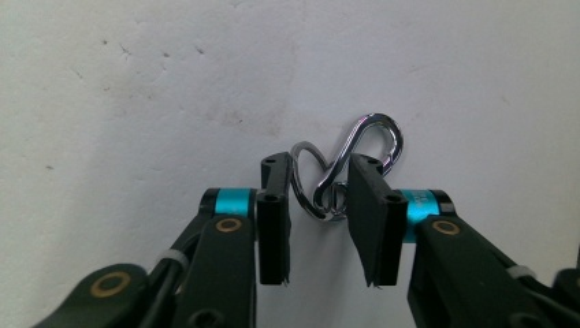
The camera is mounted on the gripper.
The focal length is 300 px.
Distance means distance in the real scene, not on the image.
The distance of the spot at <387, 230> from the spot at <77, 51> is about 134 mm.
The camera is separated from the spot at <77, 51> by 119 mm.
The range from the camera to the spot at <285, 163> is 92 mm.
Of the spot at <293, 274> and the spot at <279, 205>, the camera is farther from the spot at <293, 274>.
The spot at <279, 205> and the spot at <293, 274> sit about 58 mm from each other.
